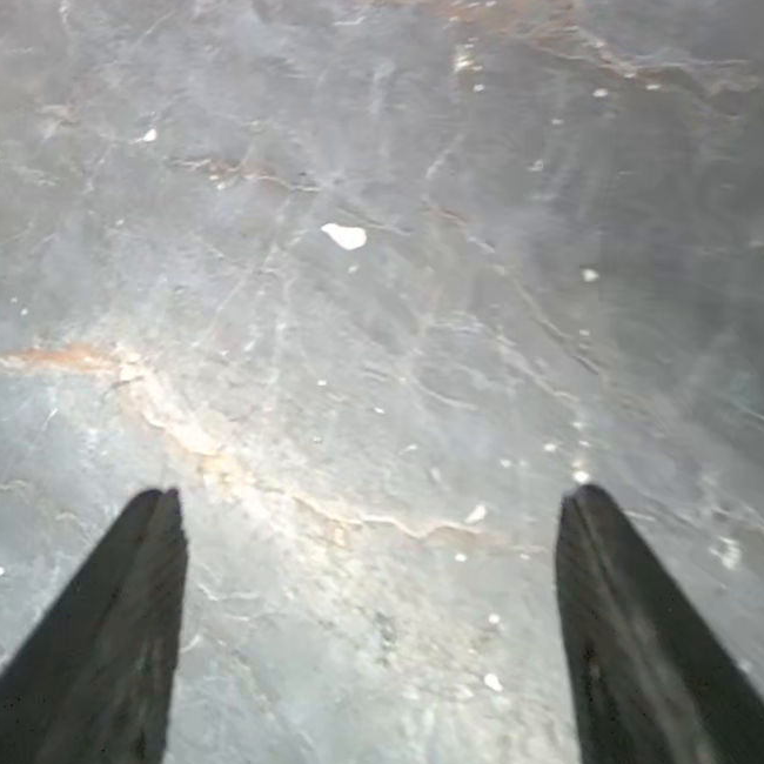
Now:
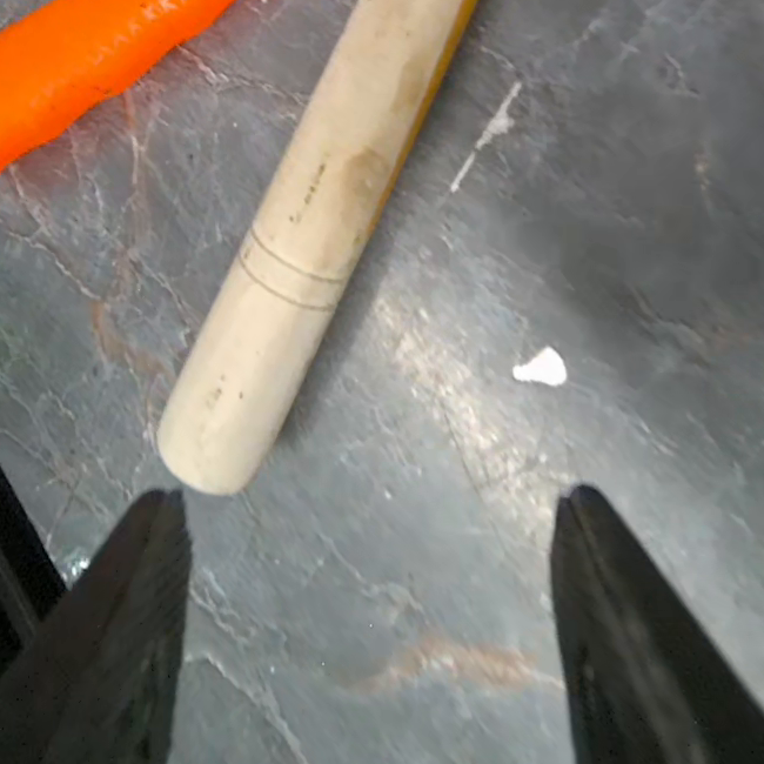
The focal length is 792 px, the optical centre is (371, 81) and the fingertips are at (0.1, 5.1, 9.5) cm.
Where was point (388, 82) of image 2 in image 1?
out of view
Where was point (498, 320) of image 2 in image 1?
out of view
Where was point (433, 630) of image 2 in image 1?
out of view
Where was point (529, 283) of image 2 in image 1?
out of view
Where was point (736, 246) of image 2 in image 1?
[81, 50]
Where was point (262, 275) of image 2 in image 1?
out of view
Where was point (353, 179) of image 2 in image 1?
out of view
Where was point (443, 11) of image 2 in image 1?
out of view
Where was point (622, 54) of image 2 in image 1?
out of view
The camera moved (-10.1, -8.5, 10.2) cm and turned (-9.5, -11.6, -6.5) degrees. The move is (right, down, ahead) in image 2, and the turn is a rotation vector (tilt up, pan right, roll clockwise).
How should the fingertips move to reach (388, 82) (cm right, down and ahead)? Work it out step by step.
Match in image 1: out of view, so can't triangulate
Estimated depth ≈ 15.2 cm
Right of the camera = (x - centre x) · depth / focal length = (388 - 371) · 15.2 / 792 = 0.3 cm
Down from the camera = (y - centre y) · depth / focal length = (82 - 81) · 15.2 / 792 = 0.0 cm
From the fingertips = (right, down, depth) - fingertips = (0.3, 0.0, 15.2) - (0.1, 5.1, 9.5) = (0.2, -5.1, 5.7) cm
Would the fingertips close on that exact spot? no
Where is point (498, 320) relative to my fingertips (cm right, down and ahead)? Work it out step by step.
Match in image 1: out of view, so can't triangulate
Estimated depth ≈ 16.2 cm
Right of the camera ≈ 2.6 cm
Down from the camera ≈ 4.6 cm
From the fingertips = (right, down, depth) - fingertips = (2.6, 4.6, 16.2) - (0.1, 5.1, 9.5) = (2.5, -0.5, 6.7) cm
Would the fingertips close on that exact spot? no
